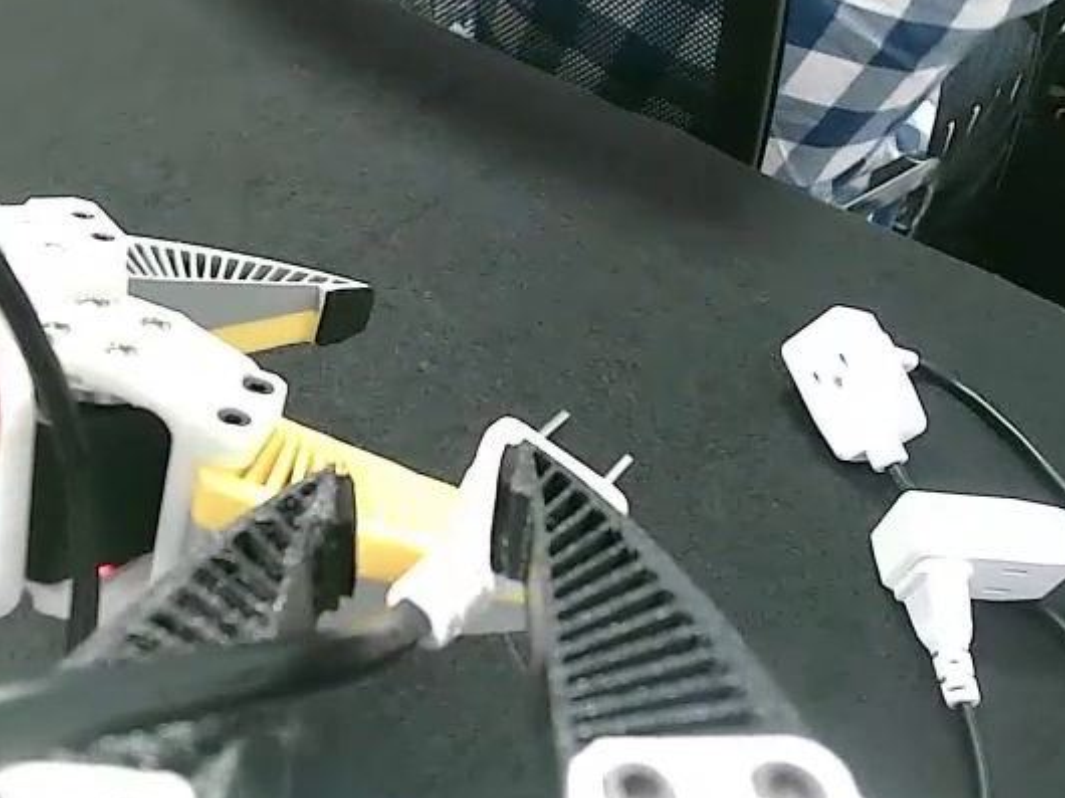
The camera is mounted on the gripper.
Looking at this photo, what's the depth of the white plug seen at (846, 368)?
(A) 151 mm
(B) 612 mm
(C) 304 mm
C
